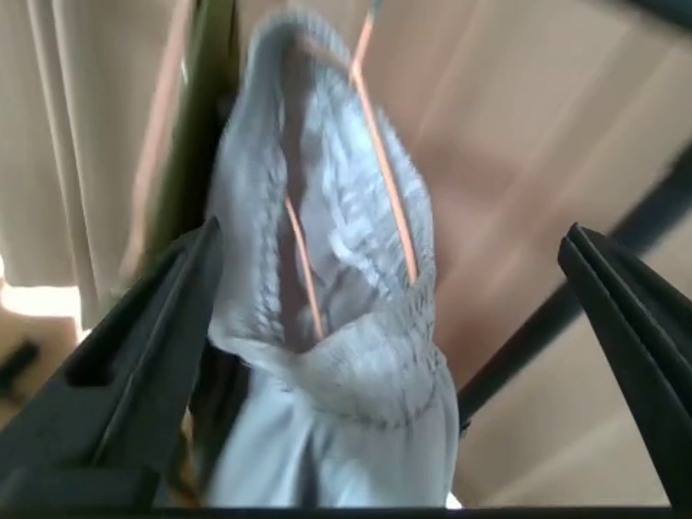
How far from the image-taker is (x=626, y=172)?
18.82 inches

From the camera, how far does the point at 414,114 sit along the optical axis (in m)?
0.49

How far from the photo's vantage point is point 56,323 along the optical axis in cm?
105.8

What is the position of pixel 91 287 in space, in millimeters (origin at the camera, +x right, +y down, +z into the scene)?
(-499, 55, 920)

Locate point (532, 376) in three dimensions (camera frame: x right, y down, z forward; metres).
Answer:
(0.312, 0.196, 0.766)

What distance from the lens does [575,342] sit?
67.7cm

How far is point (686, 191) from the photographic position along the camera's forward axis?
0.39 metres

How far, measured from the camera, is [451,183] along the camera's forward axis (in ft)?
1.78

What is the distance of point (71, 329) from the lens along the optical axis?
1.06 m

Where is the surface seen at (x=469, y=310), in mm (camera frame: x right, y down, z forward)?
(186, 77, 699)

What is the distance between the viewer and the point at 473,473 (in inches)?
41.78

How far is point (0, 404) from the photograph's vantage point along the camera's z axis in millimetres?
944
